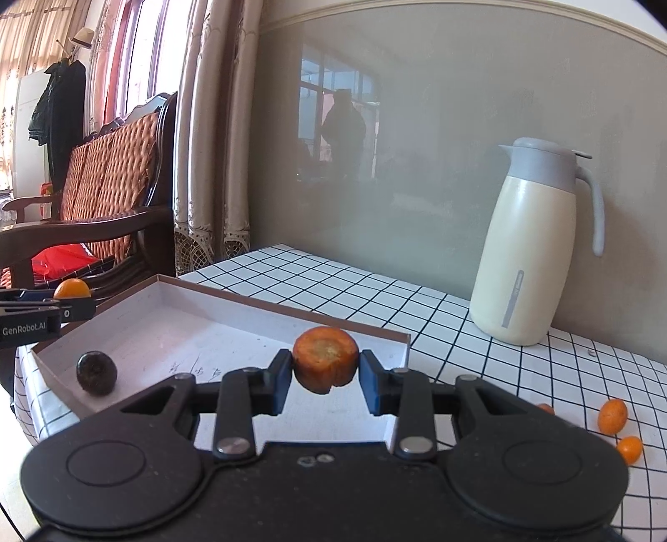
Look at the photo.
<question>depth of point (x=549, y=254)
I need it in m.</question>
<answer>It's about 0.315 m away.</answer>
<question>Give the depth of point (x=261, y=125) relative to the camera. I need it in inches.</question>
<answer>Around 26.3 in.</answer>
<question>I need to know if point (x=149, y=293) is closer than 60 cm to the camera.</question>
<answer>yes</answer>
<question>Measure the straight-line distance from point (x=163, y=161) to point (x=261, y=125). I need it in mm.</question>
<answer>Estimated: 289 mm.</answer>
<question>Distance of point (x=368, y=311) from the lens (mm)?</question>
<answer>Depth: 442 mm.</answer>
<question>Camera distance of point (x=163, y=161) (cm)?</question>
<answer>70.5 cm, roughly.</answer>
